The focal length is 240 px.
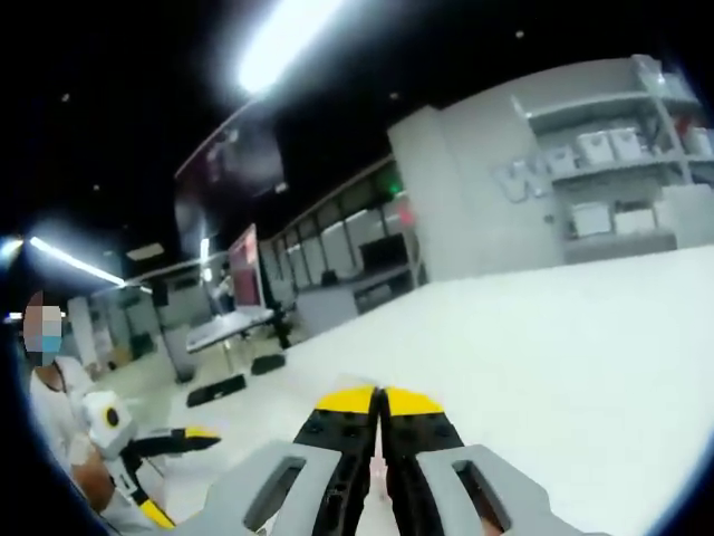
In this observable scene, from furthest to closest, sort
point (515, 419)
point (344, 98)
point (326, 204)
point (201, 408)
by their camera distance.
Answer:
point (326, 204), point (344, 98), point (201, 408), point (515, 419)

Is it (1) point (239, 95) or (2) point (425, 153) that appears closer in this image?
(1) point (239, 95)

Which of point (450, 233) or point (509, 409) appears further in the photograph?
point (450, 233)

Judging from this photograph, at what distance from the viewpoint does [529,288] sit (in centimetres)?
62.7

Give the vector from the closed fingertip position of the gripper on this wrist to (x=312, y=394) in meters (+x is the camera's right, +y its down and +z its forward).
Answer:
(-0.119, 0.155, 0.249)

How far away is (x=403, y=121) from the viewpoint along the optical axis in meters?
2.48

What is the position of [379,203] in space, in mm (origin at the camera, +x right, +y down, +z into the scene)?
(112, -1196, 3695)

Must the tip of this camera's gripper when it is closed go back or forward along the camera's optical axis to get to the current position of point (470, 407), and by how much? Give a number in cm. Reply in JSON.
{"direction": "forward", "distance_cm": 11.7}

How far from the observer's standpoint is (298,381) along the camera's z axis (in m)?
0.44

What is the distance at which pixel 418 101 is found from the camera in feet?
7.45

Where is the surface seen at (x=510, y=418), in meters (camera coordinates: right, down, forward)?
(0.153, 0.157, 0.196)

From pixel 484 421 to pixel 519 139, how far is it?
2733 mm

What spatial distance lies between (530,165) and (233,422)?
282.6 cm

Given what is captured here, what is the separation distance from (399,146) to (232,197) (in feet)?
8.47

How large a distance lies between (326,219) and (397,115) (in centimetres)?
253.3

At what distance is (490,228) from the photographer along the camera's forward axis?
2.34m

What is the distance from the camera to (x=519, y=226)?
2.11m

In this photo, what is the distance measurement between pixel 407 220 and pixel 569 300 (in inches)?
94.77

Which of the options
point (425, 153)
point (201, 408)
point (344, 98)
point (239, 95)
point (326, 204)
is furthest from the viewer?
point (326, 204)

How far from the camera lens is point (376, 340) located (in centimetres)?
59.6

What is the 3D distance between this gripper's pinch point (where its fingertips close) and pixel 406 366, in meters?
0.31

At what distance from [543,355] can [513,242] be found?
2335mm

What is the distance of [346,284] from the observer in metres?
2.38

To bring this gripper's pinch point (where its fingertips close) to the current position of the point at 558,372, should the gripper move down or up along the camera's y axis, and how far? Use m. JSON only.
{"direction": "down", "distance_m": 0.074}

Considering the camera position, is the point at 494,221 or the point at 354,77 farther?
the point at 494,221

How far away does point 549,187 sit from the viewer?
1.41m

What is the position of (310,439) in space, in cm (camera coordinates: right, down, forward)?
(-2.0, 5.1, 6.0)
